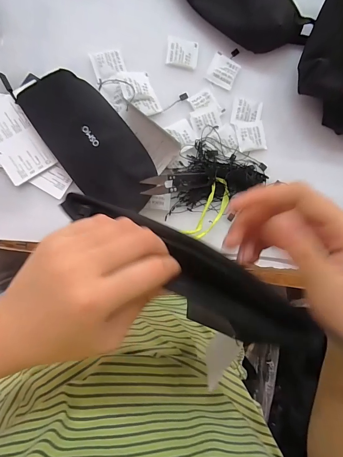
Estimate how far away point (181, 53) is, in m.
0.381
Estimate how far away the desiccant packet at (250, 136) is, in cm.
38.8
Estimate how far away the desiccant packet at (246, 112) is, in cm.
39.0
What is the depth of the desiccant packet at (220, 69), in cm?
39.0
